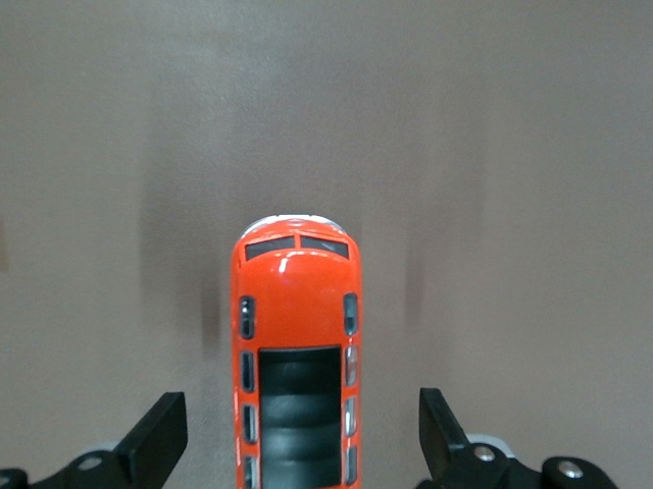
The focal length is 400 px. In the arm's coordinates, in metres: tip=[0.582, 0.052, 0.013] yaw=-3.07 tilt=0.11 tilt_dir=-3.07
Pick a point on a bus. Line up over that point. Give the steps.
Bus: at (297, 357)
Spot straight below the gripper: (304, 398)
Gap right in the picture ≈ -0.003 m
Gap up in the picture ≈ 0.029 m
Picture right, in the arm's axes = (cos(yaw), sin(yaw)) = (cos(-3.07), sin(-3.07)) = (-0.997, -0.072)
Picture up, in the arm's axes = (-sin(yaw), cos(yaw)) = (0.072, -0.997)
Move = gap right × picture right + gap up × picture up = -0.003 × (-0.997, -0.072) + 0.029 × (0.072, -0.997) = (0.005, -0.029) m
Target = tip + move = (0.582, 0.052) + (0.005, -0.029) = (0.587, 0.023) m
Length of the move = √(0.005² + (-0.029)²) = 0.029 m
Lined up to begin with (within 0.02 m)? 0.029 ≥ 0.02, so no
